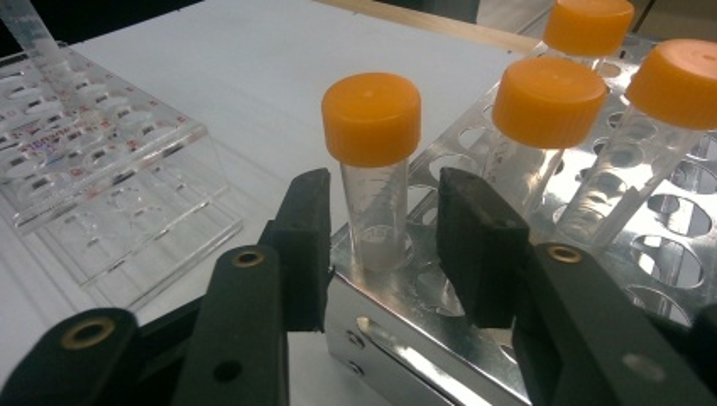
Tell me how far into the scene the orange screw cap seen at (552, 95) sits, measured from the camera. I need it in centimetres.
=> Roughly 7.2 centimetres.
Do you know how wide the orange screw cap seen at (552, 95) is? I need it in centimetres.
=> Maybe 2.0 centimetres.
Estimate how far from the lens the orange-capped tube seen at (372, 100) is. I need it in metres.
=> Around 0.074 metres.
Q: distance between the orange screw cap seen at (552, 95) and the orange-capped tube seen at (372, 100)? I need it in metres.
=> Straight line: 0.035 metres.
